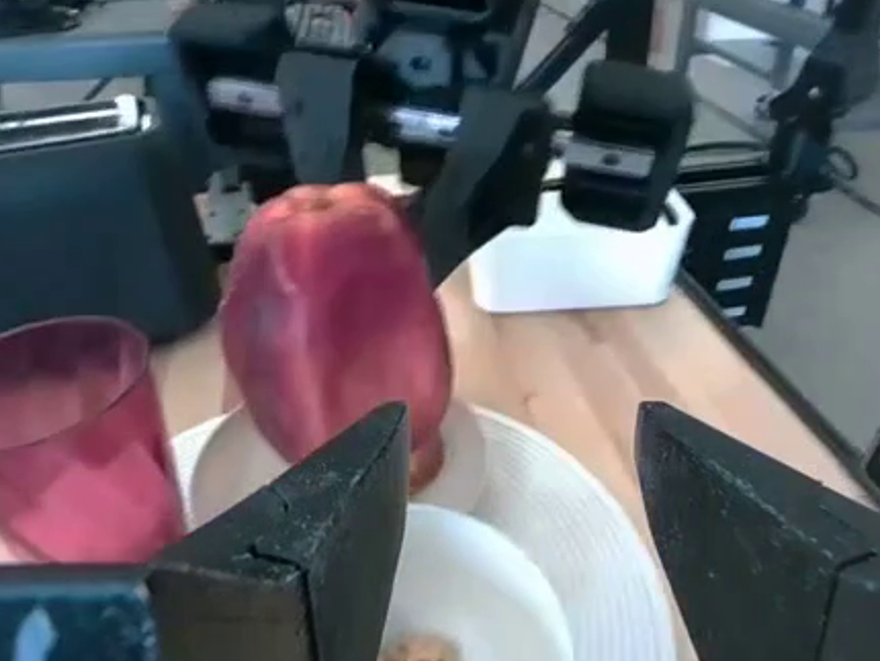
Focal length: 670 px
Does the left half of the photo contain more or less of the small plate at (x=238, y=467) than the right half? Answer in JSON.

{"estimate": "more"}

To slide the small plate at (x=238, y=467) toward the centre of the photo, which side of it should I push, right or left? Answer in JSON.

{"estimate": "left"}

